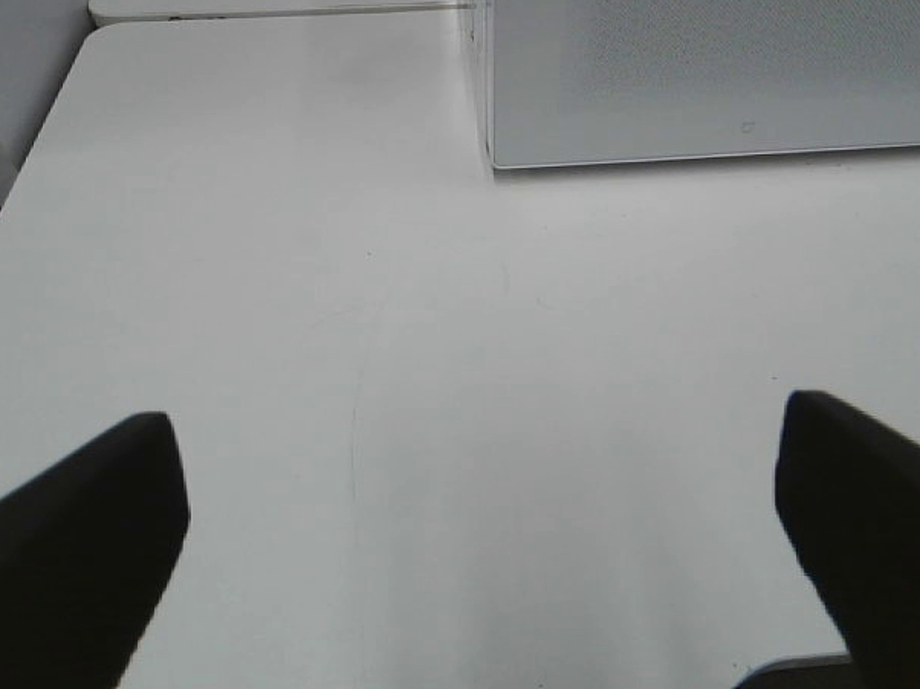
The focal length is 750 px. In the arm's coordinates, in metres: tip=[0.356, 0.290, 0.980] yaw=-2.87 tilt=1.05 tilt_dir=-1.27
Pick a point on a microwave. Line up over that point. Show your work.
Microwave: at (613, 58)
Going straight down, the gripper lands: below the picture
Gap right in the picture ~ 0.078 m
Gap up in the picture ~ 0.356 m
Picture right, in the arm's axes = (cos(yaw), sin(yaw)) = (cos(-2.87), sin(-2.87)) = (-0.963, -0.268)
Picture up, in the arm's axes = (-sin(yaw), cos(yaw)) = (0.268, -0.963)
Move = gap right * picture right + gap up * picture up = 0.078 * (-0.963, -0.268) + 0.356 * (0.268, -0.963) = (0.020, -0.364) m
Target = tip + move = (0.356, 0.290) + (0.020, -0.364) = (0.376, -0.074) m
Distance to move = sqrt(0.020**2 + (-0.364)**2) = 0.365 m
Lined up before moving (within 0.02 m)? 0.365 >= 0.02, so no
